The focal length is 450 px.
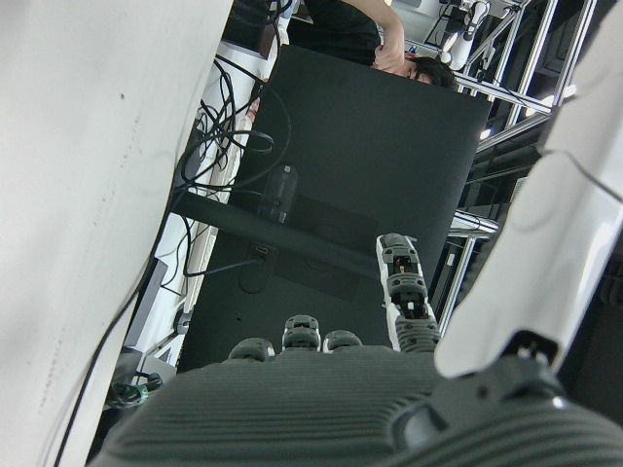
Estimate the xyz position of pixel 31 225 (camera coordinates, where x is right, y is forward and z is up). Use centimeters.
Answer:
(-17.1, 27.4, 0.7)

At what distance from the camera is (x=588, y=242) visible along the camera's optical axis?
0.071m

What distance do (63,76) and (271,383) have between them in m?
0.245

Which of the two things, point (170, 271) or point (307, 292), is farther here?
point (170, 271)

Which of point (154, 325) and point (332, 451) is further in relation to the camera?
point (154, 325)

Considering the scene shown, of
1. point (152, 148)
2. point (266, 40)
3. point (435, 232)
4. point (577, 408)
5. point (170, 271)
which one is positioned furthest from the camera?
point (170, 271)

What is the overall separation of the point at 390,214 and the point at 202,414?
57.0 cm

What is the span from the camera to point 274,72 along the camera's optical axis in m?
0.663

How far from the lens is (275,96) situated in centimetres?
65.5

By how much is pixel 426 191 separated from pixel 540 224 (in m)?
0.572

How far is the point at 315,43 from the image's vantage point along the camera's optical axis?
1.301 metres

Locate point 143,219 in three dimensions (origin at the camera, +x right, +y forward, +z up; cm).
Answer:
(-16.9, 45.1, 1.7)

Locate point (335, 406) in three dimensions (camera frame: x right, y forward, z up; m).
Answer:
(0.004, 0.080, -0.030)

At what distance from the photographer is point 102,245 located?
38.1cm

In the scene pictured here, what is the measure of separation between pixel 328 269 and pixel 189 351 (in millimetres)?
244

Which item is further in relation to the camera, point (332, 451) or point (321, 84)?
point (321, 84)

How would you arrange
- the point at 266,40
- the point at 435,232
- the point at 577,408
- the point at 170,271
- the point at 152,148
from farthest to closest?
the point at 170,271 → the point at 266,40 → the point at 435,232 → the point at 152,148 → the point at 577,408

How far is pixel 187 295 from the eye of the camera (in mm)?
1070

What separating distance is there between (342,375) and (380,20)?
1248mm

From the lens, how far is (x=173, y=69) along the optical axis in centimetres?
39.4

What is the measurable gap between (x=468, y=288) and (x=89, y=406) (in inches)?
20.69

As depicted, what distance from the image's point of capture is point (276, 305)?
2.134 feet

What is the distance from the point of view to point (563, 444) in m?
0.063
